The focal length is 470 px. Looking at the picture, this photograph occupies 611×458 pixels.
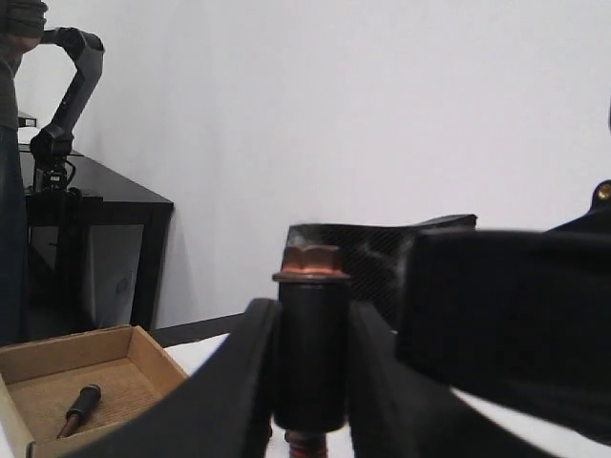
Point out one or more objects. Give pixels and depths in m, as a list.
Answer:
- box (144, 358): 0.543 m
- black sleeve (310, 358): 0.107 m
- copper-headed bolt (310, 260): 0.114 m

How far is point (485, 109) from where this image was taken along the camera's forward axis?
0.72m

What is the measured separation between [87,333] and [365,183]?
553 mm

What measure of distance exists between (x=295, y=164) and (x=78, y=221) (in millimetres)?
646

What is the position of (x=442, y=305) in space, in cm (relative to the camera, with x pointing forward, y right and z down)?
(6.7, 1.9, 1.4)

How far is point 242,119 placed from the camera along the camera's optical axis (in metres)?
1.20

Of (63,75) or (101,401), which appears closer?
(101,401)

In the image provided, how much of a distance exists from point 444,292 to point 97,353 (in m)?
0.56

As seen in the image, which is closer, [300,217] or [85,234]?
[300,217]

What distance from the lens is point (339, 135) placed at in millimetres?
954

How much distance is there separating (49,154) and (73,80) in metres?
0.20

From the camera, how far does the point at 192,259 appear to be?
1393 millimetres

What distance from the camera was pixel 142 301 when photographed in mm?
1511

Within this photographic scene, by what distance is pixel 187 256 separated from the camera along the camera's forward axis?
4.630 ft

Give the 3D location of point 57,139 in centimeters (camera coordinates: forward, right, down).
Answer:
(120.9, -63.2, -17.5)

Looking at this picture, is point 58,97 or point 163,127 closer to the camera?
point 163,127

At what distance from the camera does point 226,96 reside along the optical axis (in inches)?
48.97

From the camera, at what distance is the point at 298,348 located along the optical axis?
0.11m
